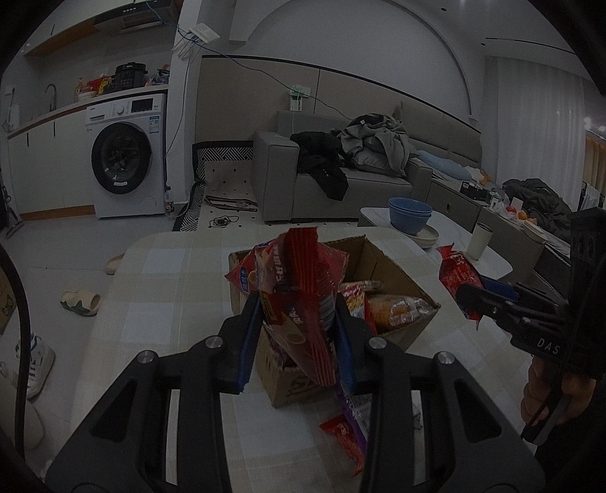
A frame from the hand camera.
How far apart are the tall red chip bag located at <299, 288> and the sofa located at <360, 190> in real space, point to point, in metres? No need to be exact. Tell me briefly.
~2.2 m
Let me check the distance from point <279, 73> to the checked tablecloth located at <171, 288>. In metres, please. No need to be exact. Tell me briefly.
The distance is about 2.6 m.
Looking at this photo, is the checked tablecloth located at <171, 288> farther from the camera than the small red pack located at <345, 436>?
Yes.
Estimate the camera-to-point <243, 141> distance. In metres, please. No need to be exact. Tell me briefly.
About 2.5 m.
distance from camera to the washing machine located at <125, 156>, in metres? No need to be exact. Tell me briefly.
Roughly 1.7 m.
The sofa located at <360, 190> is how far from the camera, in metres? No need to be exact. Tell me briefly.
Its depth is about 2.2 m.
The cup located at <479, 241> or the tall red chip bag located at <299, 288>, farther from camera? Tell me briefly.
The cup, by depth.
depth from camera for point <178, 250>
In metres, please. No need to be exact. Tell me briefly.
0.6 m from the camera.
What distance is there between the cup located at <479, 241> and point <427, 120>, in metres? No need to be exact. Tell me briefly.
~2.7 m
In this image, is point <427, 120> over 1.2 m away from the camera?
Yes.
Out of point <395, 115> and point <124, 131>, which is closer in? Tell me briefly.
That's point <124, 131>.
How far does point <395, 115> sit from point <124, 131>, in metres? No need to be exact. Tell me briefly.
That's roughly 3.2 m.
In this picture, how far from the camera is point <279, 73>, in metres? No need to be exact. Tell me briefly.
Point <279, 73> sits about 2.2 m away.
